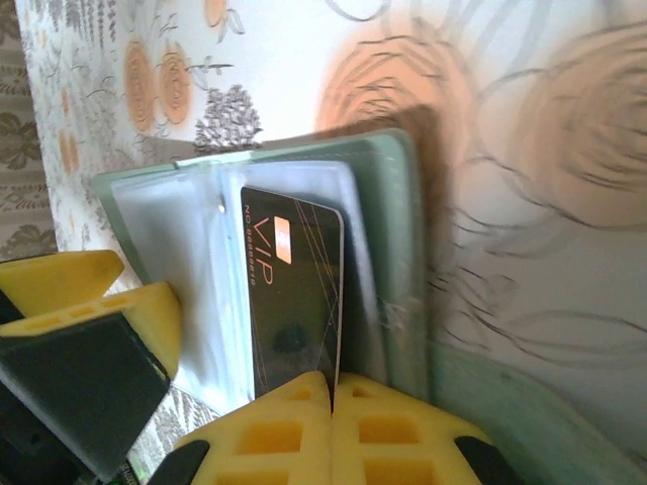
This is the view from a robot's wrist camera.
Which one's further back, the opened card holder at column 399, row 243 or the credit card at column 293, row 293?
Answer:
The credit card sits farther back.
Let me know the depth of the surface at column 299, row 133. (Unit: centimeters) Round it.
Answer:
Its depth is about 10 cm.
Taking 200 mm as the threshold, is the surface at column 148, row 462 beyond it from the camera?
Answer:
yep
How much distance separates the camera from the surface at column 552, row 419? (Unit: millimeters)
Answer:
Maybe 64 mm.
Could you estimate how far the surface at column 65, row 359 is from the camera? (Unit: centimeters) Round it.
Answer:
The camera is 12 cm from the surface at column 65, row 359.
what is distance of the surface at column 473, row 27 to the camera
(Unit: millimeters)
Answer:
Its depth is about 63 mm.
